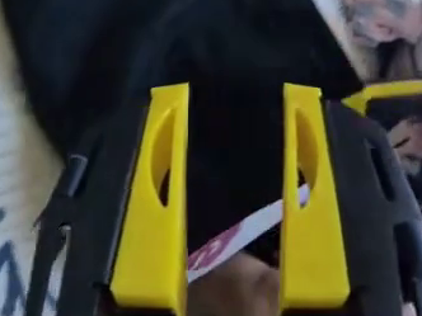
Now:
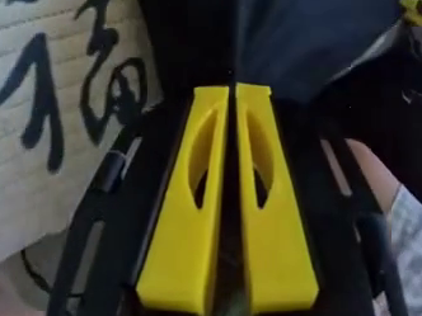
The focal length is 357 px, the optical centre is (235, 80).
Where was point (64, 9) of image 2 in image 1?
[24, 222]
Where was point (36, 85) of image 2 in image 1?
[8, 277]
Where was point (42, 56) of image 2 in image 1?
[11, 257]
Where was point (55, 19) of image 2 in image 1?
[18, 230]
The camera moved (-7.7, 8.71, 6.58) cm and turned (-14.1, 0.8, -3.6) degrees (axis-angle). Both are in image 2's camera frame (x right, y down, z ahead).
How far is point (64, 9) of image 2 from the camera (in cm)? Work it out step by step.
Same point in image 1: (24, 222)
Lens distortion: too large to triangulate
Depth ~ 20.7 cm
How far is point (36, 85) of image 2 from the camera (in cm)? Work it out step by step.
Same point in image 1: (8, 277)
Lens distortion: too large to triangulate
Depth ~ 20.0 cm
